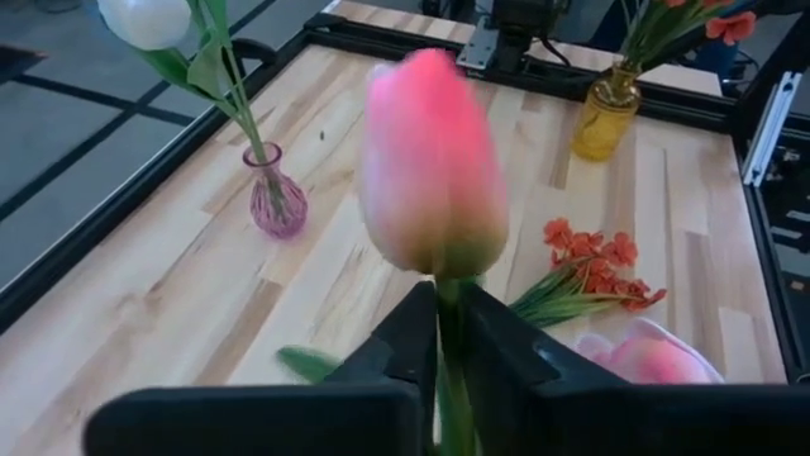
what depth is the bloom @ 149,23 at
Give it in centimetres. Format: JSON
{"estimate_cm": 18.7}

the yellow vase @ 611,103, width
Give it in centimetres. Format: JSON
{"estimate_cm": 6.5}

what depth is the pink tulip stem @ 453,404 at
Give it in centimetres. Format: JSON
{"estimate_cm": 10.2}

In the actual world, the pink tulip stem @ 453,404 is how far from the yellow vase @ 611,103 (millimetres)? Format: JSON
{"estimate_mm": 527}

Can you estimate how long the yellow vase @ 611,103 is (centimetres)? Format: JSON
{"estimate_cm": 12.4}

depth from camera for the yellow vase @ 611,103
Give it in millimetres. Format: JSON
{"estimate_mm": 519}

